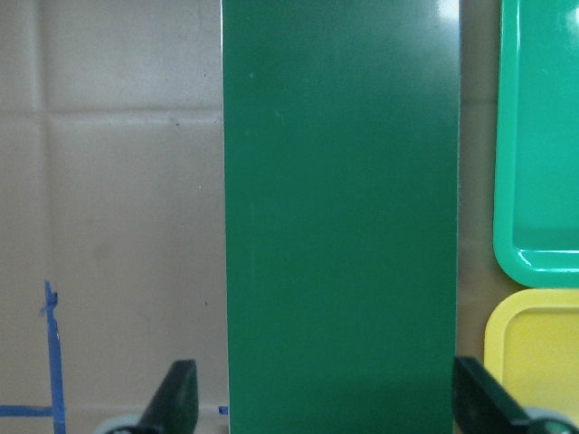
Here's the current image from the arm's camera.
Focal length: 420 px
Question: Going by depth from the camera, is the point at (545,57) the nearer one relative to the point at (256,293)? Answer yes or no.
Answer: No

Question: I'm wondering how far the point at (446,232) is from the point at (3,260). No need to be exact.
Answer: 0.35 m

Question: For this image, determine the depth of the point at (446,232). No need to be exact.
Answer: 0.27 m

